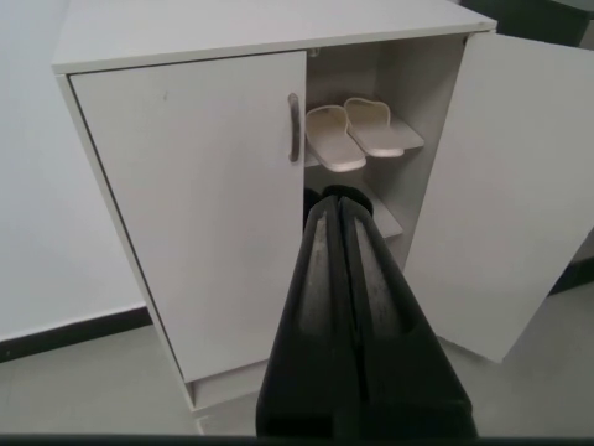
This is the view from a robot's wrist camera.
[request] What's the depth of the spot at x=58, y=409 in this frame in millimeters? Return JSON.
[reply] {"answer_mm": 955}
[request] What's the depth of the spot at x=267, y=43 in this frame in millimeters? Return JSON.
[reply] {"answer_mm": 449}
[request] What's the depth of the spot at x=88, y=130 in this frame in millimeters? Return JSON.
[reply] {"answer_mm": 442}
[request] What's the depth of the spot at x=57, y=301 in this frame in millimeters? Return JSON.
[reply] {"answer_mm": 975}
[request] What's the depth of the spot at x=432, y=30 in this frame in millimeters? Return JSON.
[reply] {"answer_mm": 499}
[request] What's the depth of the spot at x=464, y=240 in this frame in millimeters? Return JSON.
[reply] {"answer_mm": 757}
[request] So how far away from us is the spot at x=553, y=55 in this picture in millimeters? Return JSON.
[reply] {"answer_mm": 520}
